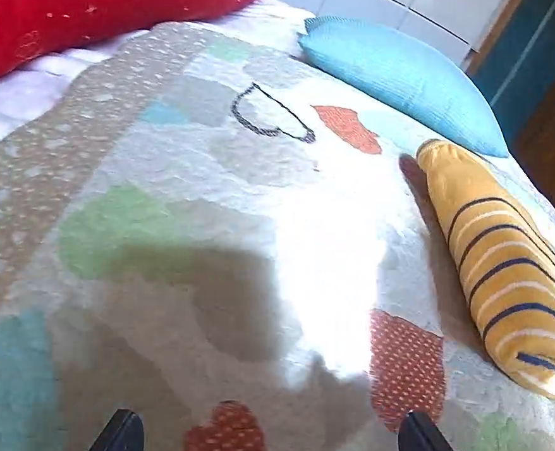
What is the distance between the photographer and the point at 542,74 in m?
2.617

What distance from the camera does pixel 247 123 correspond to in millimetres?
414

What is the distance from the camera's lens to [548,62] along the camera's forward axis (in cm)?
253.5

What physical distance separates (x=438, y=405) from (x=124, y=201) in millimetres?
248

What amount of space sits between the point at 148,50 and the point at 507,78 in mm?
3249

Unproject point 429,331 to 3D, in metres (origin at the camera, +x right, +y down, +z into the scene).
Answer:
(0.113, 0.074, 0.264)

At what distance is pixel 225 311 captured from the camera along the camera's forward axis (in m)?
0.214

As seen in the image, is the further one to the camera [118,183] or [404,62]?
[404,62]

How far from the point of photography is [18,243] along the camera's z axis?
0.191m

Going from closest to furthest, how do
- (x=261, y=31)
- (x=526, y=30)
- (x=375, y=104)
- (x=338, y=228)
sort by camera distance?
(x=338, y=228)
(x=375, y=104)
(x=261, y=31)
(x=526, y=30)

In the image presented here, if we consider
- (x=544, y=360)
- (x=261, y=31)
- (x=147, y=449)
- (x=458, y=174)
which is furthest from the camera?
(x=261, y=31)

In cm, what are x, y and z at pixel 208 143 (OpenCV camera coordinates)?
(-6.2, -7.7, 35.0)

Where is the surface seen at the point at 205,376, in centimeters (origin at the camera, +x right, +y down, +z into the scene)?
(-3.6, 7.2, 17.6)

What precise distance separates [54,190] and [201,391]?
16.9 centimetres

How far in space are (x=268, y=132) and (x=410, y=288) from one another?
224 millimetres

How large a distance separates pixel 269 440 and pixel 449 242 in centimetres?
25.1

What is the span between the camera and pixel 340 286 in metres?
0.267

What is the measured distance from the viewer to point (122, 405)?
0.481 ft

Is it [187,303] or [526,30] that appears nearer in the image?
[187,303]

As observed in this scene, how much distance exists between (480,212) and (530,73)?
3334 millimetres

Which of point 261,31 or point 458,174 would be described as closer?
point 458,174

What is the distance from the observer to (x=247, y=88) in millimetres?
485

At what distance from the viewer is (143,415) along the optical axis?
14.7cm
